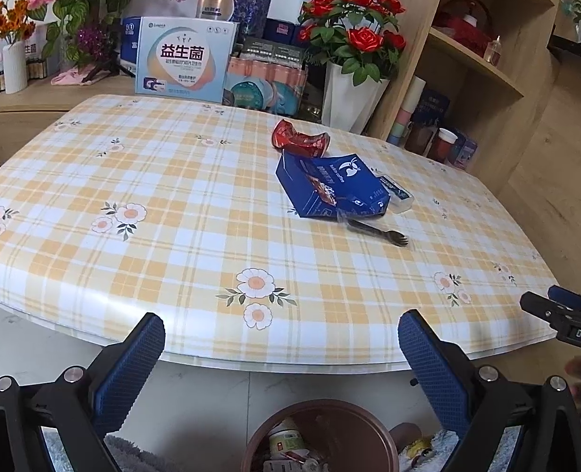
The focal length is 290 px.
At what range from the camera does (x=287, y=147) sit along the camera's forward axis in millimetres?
490

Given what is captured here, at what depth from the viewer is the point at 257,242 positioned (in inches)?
13.11

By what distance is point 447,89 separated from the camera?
36.51 inches

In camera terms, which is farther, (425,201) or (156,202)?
(425,201)

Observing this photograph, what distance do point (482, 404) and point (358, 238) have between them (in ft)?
1.13

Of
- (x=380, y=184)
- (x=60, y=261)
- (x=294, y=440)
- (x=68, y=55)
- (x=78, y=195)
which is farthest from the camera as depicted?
(x=68, y=55)

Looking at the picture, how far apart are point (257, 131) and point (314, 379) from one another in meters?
0.64

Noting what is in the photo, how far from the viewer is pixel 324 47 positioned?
2.006ft

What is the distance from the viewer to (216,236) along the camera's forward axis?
0.32m

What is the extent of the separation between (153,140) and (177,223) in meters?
0.22

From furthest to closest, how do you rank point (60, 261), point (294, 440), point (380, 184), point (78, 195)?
1. point (294, 440)
2. point (380, 184)
3. point (78, 195)
4. point (60, 261)

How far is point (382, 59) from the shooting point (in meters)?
0.60

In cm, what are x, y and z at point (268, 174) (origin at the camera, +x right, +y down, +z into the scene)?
(-3.5, -9.7, 45.2)

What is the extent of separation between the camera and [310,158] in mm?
491

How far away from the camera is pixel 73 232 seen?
10.30 inches

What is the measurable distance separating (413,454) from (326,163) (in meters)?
0.59

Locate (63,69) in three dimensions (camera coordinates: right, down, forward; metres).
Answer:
(-0.866, -0.639, 0.717)

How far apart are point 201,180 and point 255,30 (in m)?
0.60

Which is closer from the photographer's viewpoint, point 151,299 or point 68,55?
point 151,299

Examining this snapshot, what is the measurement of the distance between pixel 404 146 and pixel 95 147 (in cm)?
85.5

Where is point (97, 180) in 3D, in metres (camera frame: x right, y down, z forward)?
(-0.267, -0.076, 0.334)

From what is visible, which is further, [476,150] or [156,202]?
[476,150]

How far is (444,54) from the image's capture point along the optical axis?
0.83m
